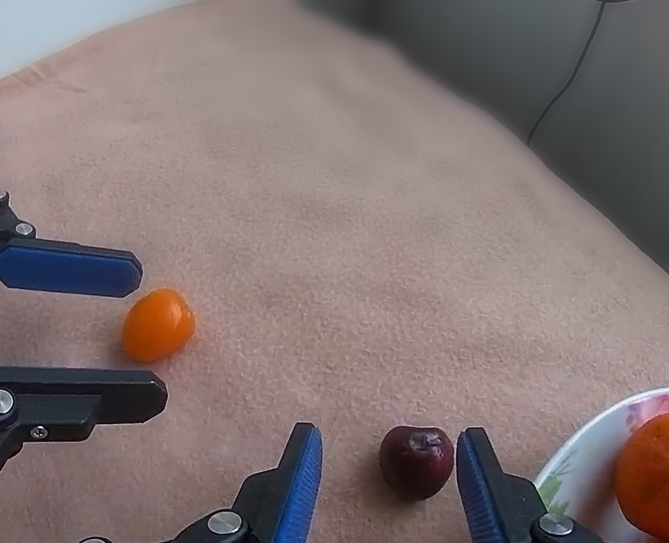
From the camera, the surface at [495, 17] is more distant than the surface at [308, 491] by 26 centimetres.
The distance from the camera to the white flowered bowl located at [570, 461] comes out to 11 centimetres.
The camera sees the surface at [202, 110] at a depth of 25 centimetres.
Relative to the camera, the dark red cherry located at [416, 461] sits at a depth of 13 centimetres.
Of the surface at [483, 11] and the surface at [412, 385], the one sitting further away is the surface at [483, 11].
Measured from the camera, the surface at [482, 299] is 18 centimetres away.
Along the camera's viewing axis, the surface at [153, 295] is 16 centimetres out.
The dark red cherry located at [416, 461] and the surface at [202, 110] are 23 centimetres apart.
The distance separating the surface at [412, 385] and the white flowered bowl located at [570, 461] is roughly 6 centimetres.
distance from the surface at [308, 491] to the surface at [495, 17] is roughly 42 centimetres
